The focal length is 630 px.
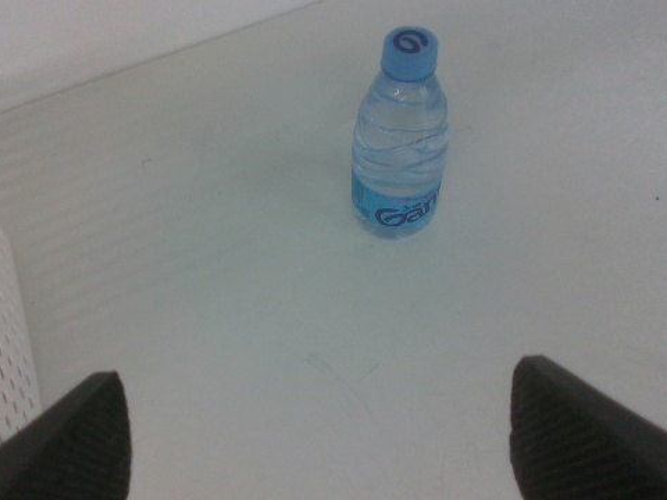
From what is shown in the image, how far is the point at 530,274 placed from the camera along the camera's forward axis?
461mm

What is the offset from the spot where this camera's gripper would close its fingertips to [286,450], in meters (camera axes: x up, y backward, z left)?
(-0.096, -0.278, 0.028)

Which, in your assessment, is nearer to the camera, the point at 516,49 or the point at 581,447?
the point at 581,447

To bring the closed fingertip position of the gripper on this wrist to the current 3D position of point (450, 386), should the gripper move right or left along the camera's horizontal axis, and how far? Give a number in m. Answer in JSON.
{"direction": "right", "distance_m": 0.079}

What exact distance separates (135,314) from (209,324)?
0.182ft

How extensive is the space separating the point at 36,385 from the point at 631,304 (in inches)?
15.97

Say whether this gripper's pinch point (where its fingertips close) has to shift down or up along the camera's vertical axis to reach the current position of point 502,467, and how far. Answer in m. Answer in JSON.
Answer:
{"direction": "down", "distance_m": 0.102}

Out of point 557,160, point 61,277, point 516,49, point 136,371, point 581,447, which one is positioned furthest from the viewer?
point 516,49

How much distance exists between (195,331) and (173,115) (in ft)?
0.707

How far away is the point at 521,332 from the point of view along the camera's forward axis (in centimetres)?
43.8

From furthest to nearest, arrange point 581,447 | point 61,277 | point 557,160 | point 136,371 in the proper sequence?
point 557,160
point 61,277
point 136,371
point 581,447

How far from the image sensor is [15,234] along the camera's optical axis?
1.619 ft

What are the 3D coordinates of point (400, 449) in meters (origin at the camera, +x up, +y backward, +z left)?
(-0.125, -0.397, -0.042)

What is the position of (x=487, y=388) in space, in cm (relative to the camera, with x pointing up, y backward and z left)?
(-9.0, -41.8, -10.0)

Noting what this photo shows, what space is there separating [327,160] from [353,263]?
0.336 feet

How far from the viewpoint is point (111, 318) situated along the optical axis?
1.478ft

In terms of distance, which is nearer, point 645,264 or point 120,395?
point 120,395

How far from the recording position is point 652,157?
20.17 inches

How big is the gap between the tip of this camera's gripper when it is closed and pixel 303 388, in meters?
0.307

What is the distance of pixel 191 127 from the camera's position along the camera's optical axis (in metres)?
0.549

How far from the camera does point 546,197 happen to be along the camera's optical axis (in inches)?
19.55

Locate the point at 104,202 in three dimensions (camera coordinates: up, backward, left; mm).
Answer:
(39, -508, 187)

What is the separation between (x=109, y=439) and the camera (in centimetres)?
10.5

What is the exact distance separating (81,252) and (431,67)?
0.978 ft

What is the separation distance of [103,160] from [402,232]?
0.263 metres

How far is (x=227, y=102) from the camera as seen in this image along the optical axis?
564 mm

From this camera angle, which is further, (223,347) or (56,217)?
(56,217)
